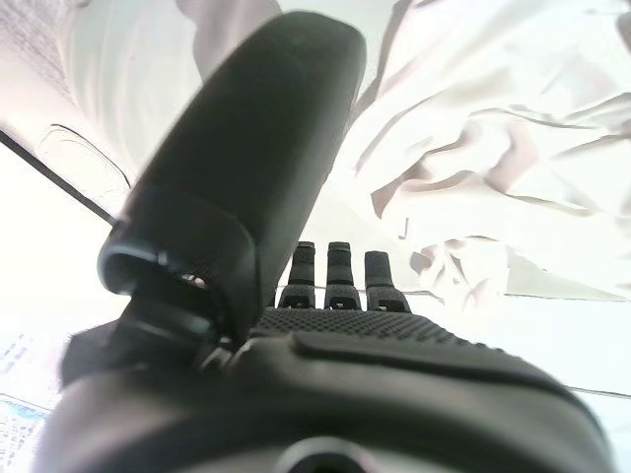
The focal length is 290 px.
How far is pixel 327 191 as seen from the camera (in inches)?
16.20

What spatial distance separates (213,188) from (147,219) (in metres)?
0.011

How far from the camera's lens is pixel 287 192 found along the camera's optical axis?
0.188 feet

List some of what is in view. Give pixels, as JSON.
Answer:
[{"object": "white folds", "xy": [492, 149]}]

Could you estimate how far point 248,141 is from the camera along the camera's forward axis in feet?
0.185

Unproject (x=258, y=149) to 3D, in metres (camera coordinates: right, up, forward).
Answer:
(-0.006, 0.016, 0.056)

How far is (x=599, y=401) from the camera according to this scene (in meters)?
0.496

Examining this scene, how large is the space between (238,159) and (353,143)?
288 millimetres

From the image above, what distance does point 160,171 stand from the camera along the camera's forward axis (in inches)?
2.05

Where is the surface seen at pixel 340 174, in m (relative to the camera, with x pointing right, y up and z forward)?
(0.062, 0.075, 0.369)

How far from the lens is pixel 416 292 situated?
0.500 metres

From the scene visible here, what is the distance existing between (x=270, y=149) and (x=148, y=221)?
0.084 ft

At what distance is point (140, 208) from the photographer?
0.048 metres

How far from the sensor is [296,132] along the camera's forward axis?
0.062 m
